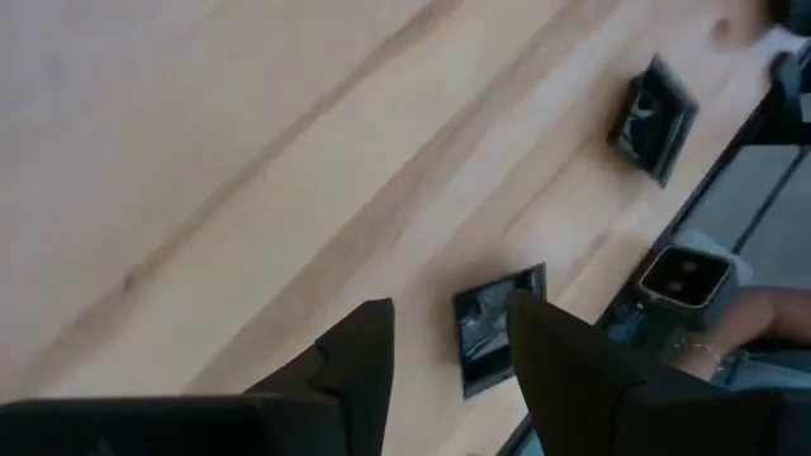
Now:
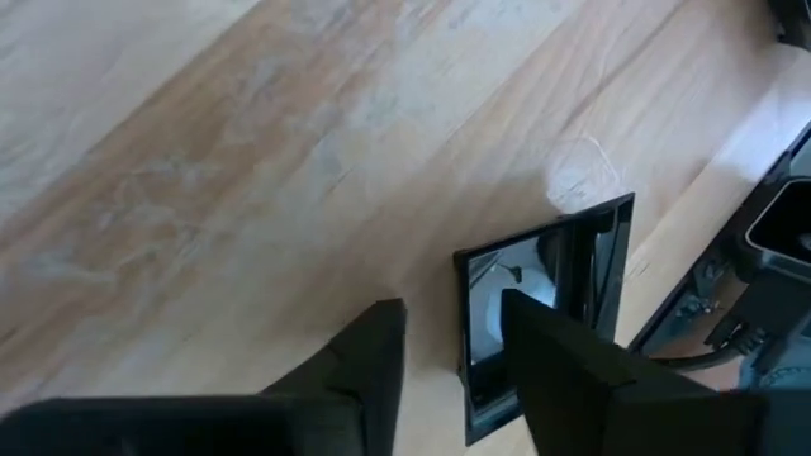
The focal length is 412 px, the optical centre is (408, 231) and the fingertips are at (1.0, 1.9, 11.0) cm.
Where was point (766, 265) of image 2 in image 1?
[653, 302]
